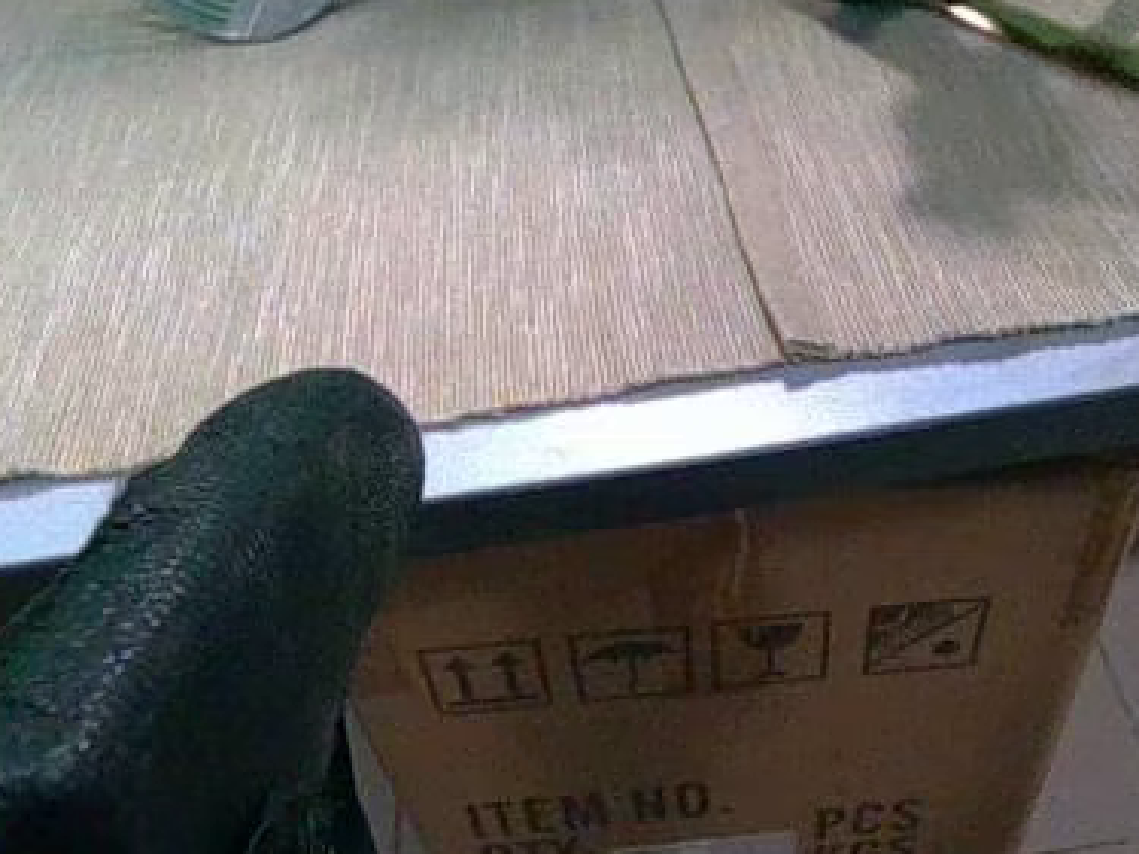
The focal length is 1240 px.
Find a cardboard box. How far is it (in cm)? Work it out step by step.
Pixel: (718, 730)
Edges: (397, 792), (1069, 706)
Span in pixels = sqrt((1069 - 397)**2 + (792 - 706)**2) = 677 px
Actual span ~ 31.4 cm
Distance = focal length * actual span / span in pixels = 1240 * 31.4 / 677 = 57.5 cm
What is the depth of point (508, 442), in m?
0.23
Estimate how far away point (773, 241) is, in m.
0.27
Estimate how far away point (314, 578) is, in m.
0.08
